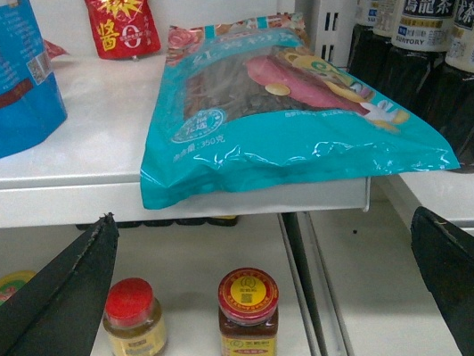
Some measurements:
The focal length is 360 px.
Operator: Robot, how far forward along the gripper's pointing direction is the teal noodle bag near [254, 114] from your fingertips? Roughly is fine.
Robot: Estimated 0.16 m.
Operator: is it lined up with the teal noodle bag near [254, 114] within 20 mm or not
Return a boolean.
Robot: false
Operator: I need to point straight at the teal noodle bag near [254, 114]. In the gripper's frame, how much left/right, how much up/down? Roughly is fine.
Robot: Move 0.01 m right and 0.04 m down.
